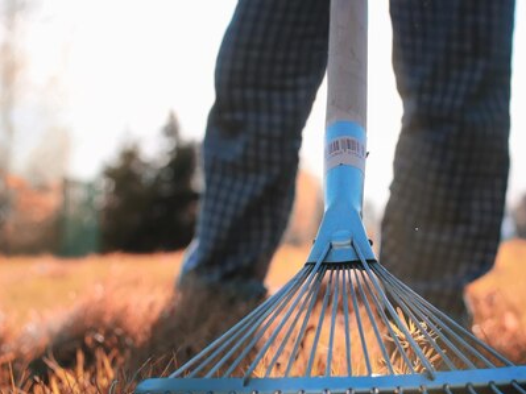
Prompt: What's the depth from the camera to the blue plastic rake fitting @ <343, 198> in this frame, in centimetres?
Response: 102

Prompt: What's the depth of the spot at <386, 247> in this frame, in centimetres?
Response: 131

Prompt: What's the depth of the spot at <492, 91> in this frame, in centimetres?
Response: 125

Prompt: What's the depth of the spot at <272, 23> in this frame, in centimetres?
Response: 129

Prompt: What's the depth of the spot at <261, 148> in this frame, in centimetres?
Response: 137

